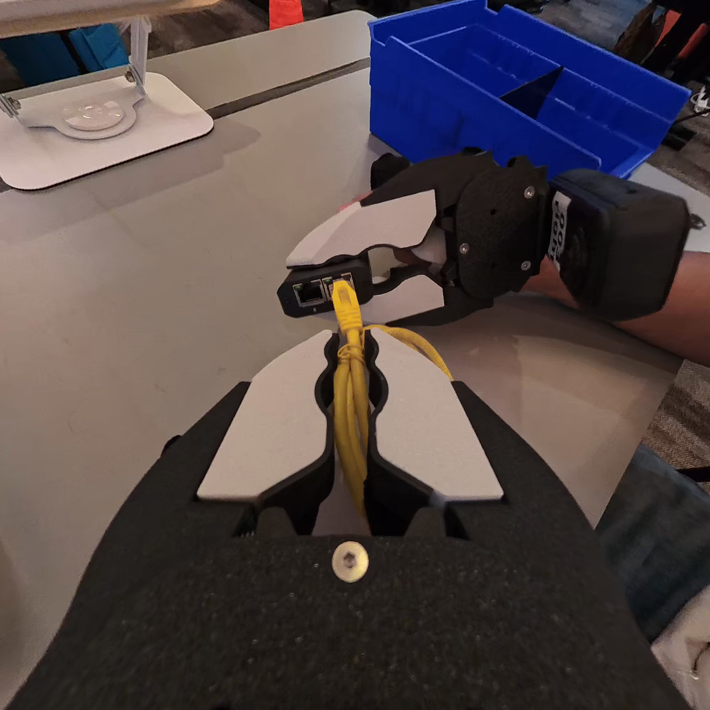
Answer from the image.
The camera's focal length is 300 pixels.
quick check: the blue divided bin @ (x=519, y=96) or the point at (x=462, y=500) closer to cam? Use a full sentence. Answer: In the comparison between the blue divided bin @ (x=519, y=96) and the point at (x=462, y=500), the closer to the camera is the point at (x=462, y=500).
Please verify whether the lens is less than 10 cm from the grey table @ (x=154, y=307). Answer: no
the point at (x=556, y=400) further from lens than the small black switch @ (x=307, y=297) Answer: yes
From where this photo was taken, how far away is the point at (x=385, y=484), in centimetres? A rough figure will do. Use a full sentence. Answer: Seen from the camera, the point at (x=385, y=484) lies at a depth of 7 cm.
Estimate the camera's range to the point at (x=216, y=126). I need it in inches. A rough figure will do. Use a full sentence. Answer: The depth of the point at (x=216, y=126) is 15 in.
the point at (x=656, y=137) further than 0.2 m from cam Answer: yes
